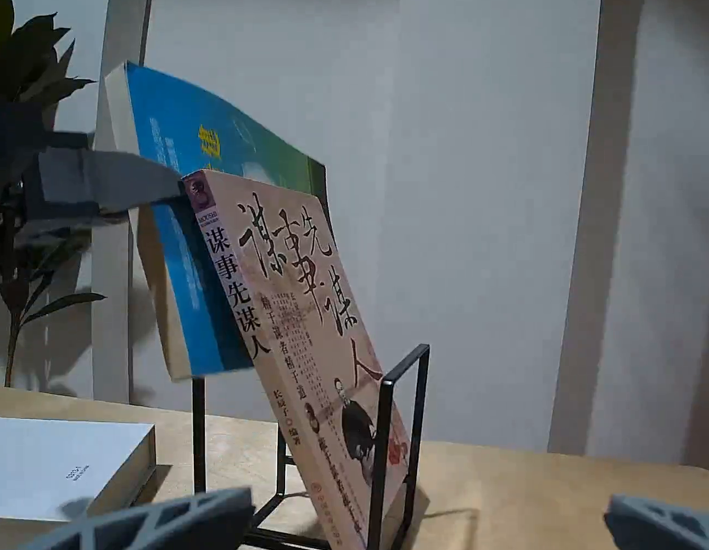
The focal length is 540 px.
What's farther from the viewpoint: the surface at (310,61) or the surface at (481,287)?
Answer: The surface at (310,61)
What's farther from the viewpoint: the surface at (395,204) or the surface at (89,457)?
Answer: The surface at (395,204)
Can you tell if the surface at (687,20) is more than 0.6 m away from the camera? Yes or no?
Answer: Yes
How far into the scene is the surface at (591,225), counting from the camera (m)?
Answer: 1.5 m
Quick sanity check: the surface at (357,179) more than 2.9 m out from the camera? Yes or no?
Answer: No
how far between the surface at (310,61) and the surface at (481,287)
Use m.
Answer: 0.8 m
